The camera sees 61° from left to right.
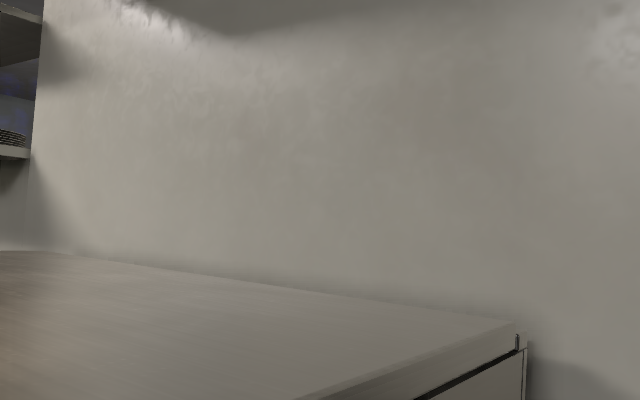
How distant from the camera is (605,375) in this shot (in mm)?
547

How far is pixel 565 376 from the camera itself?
1.862 feet

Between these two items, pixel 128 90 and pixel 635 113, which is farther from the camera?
pixel 128 90

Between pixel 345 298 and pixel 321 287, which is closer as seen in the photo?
pixel 345 298

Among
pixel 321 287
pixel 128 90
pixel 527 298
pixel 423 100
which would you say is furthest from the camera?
pixel 128 90

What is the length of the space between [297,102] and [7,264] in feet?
1.527

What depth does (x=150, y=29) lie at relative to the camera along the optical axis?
3.351ft

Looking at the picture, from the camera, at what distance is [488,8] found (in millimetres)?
646

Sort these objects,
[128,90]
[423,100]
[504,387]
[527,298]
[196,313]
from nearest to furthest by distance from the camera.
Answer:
1. [196,313]
2. [504,387]
3. [527,298]
4. [423,100]
5. [128,90]

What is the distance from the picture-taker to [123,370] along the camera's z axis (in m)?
0.283

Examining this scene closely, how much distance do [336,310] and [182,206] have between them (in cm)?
47.9

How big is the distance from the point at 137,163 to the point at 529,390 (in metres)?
0.755

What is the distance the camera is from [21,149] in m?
1.230

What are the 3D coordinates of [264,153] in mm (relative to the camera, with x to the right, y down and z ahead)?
(-84, -71, 833)

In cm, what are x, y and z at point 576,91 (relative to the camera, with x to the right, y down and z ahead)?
(27.2, -11.5, 58.3)

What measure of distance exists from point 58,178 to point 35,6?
2929 mm

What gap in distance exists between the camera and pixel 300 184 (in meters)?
0.788

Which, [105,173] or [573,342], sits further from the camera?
[105,173]

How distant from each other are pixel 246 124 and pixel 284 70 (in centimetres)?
10.5

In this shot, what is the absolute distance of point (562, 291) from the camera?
1.888 feet

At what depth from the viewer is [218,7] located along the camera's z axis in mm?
918

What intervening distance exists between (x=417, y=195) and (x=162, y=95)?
53.8cm

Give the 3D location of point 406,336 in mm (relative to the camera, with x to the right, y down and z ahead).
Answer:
(67, 106, 425)
